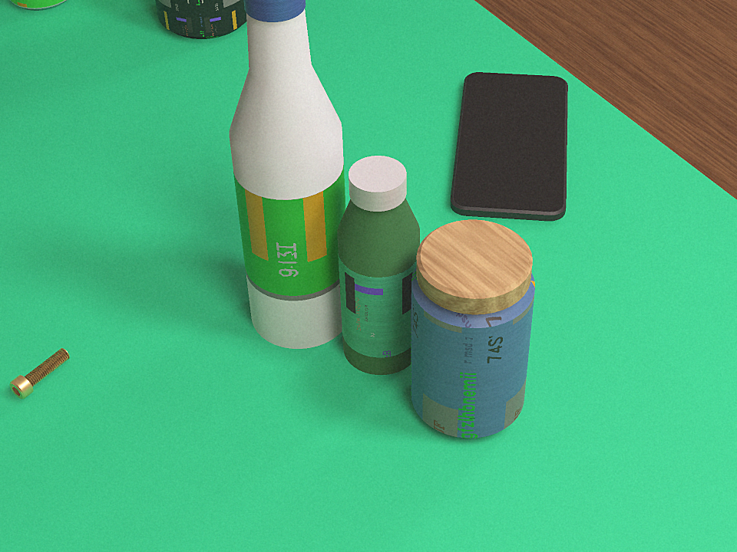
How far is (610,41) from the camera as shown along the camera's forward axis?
2.127m

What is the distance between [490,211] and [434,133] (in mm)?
99

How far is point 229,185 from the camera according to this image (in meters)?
0.853

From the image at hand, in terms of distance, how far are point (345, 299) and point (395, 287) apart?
0.113ft

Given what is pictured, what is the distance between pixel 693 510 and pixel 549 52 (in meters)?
1.541

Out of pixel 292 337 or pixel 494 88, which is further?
pixel 494 88

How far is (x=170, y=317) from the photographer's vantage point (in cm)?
76.3

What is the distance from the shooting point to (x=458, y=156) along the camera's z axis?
2.812 ft

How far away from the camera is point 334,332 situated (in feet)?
2.442

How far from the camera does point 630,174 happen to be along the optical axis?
85.2 cm

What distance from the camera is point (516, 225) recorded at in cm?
81.6

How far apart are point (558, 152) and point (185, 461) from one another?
0.342m

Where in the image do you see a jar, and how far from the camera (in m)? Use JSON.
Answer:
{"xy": [470, 327], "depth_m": 0.623}

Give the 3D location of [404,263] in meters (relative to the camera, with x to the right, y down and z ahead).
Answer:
(0.019, -0.007, 0.670)

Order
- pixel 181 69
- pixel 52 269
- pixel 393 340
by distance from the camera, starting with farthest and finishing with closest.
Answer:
pixel 181 69, pixel 52 269, pixel 393 340

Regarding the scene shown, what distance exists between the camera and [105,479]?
675mm

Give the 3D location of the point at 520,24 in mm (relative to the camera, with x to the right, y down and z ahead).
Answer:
(261, -433, 2169)

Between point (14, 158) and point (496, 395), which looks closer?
point (496, 395)
